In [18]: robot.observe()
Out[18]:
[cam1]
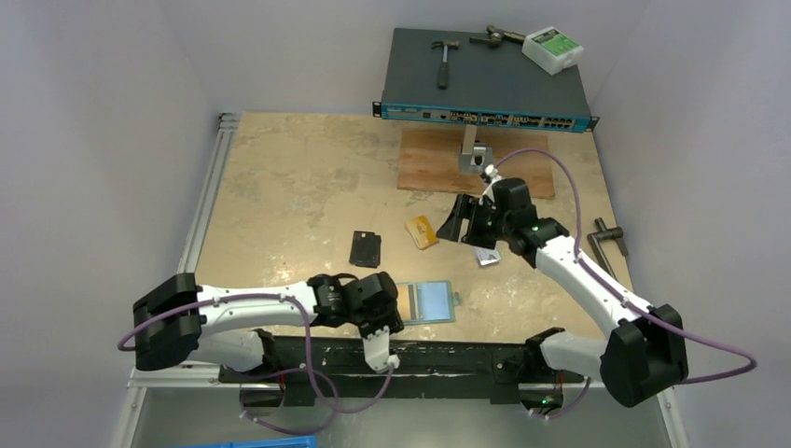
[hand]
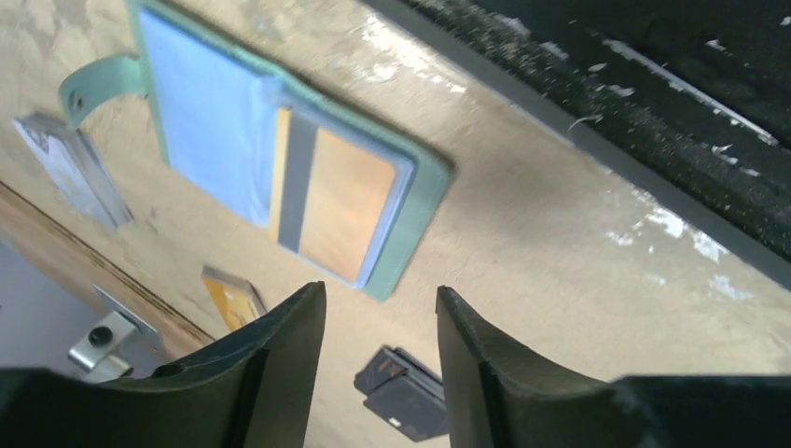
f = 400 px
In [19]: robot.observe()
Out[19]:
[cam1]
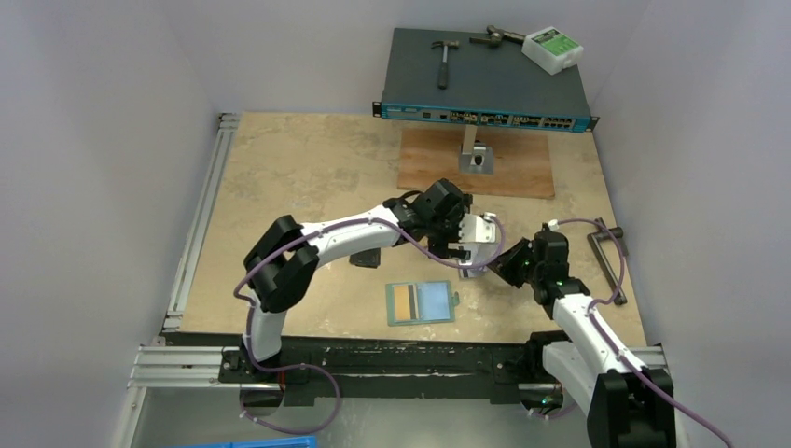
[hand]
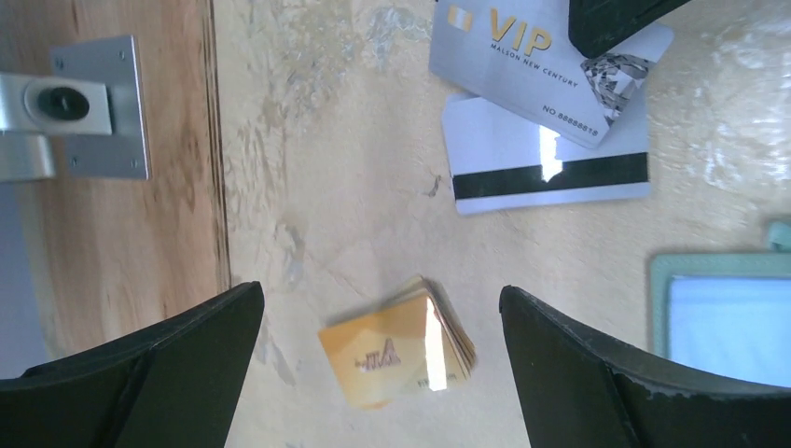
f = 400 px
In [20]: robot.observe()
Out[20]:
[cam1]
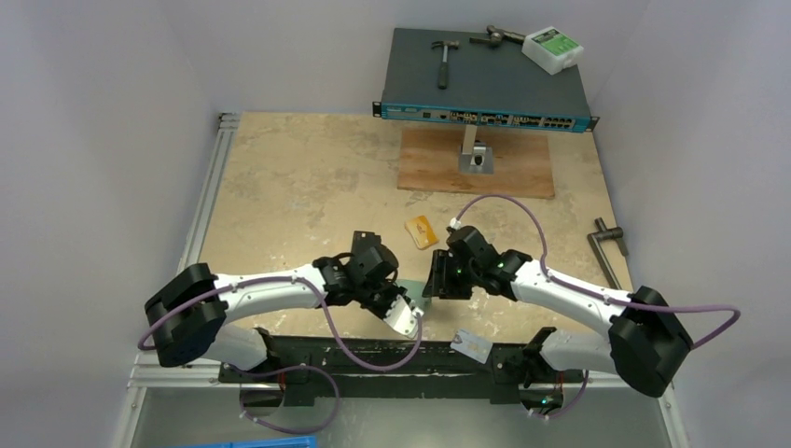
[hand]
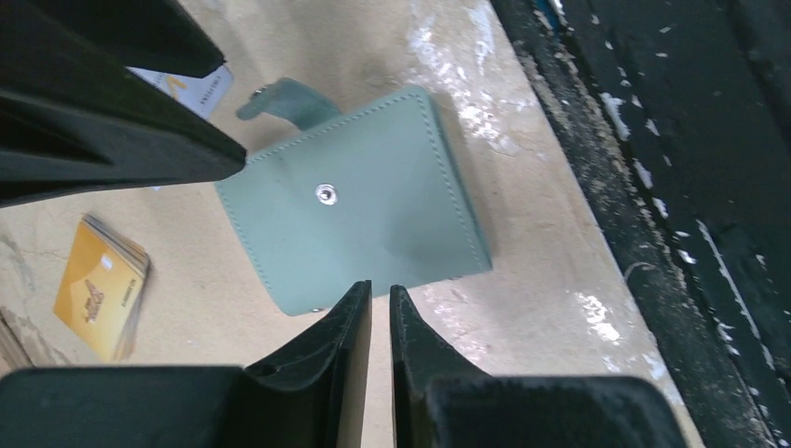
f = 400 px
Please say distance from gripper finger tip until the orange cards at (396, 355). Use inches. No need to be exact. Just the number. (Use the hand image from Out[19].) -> 4
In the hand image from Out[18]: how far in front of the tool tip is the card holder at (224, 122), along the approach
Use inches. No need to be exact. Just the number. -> 3
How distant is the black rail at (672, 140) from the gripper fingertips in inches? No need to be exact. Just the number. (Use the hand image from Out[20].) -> 5
